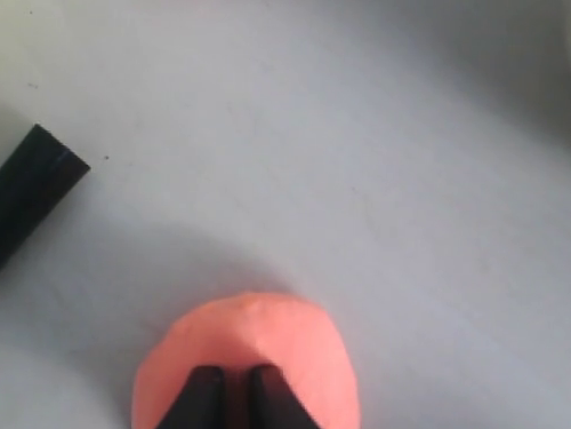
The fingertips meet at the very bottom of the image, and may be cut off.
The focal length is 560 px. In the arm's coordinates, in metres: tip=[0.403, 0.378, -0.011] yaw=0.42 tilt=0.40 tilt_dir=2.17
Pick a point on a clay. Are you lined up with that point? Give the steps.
Clay: pixel (240, 332)
Going straight down, the gripper lands at: (239, 410)
Offset right in the picture ≈ 0.000 m
Offset up in the picture ≈ 0.017 m
Picture right, in the arm's axes = (cos(yaw), sin(yaw)) = (cos(0.42), sin(0.42)) = (0.913, 0.408)
Picture up, in the arm's axes = (-sin(yaw), cos(yaw)) = (-0.408, 0.913)
Move = offset right × picture right + offset up × picture up = 0.000 × (0.913, 0.408) + 0.017 × (-0.408, 0.913) = (-0.007, 0.016) m
Goal = tip + move = (0.403, 0.378) + (-0.007, 0.016) = (0.396, 0.394) m
Length of the move = √((-0.007)² + 0.016²) = 0.017 m
Lined up (within 0.02 m)? 0.017 < 0.02, so yes
